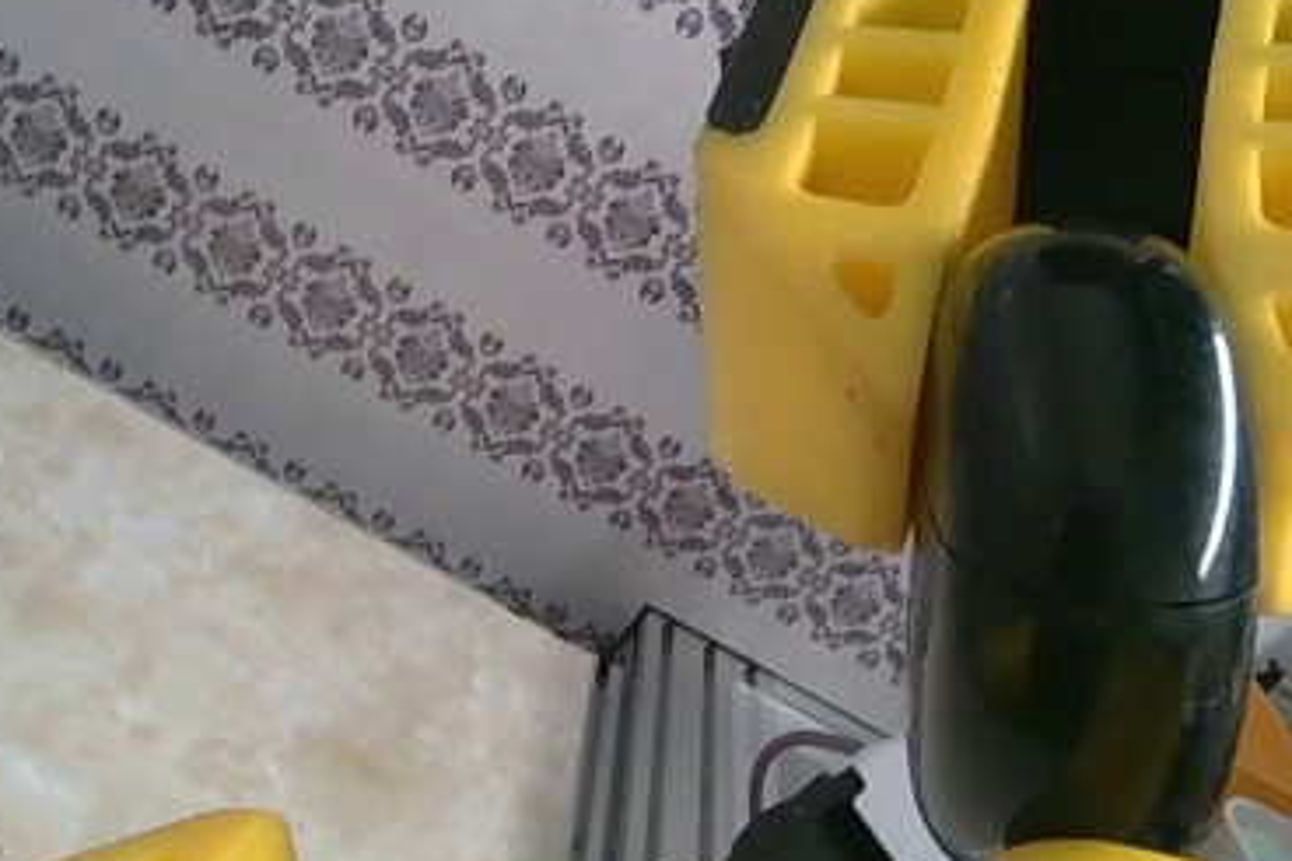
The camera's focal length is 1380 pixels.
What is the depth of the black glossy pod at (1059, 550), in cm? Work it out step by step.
True size ≈ 2.2 cm
Endpoints: (917, 546), (1256, 556)
Apparent size = sqrt((1256 - 917)^2 + (556 - 546)^2) = 339 px
Distance from the camera = focal length * true size / apparent size = 1380 * 2.2 / 339 = 9.0 cm
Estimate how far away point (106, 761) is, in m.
0.528
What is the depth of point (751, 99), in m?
0.128
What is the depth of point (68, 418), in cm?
68.3
